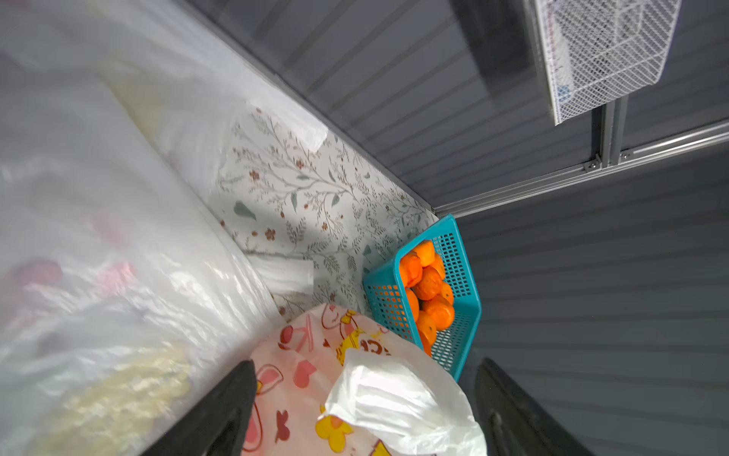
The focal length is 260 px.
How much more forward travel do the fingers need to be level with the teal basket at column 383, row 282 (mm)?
289 mm
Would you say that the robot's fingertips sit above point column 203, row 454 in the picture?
yes
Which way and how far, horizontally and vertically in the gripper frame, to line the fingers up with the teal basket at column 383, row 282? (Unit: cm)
3.3 cm to the right; 18.9 cm down
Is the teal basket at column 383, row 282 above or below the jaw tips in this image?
above
